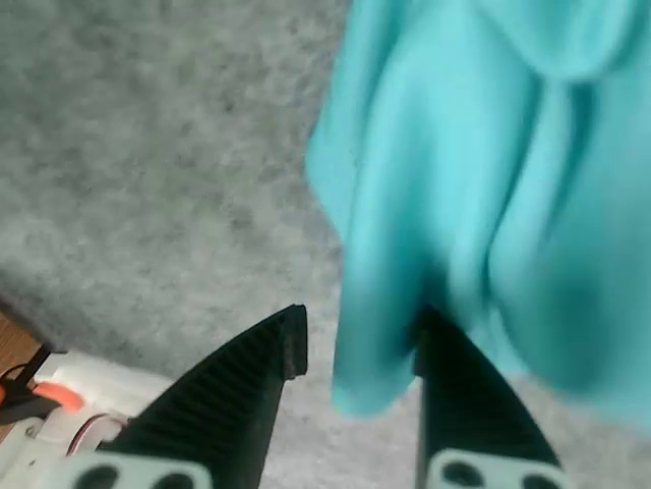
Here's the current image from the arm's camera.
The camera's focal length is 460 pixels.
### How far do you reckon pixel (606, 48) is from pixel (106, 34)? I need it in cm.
9.8 cm

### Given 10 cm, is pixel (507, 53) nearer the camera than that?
yes

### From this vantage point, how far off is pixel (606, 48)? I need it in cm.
7.5 cm

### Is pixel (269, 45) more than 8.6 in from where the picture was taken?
no

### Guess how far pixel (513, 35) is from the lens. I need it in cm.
7.8 cm

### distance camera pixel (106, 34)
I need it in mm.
99 mm

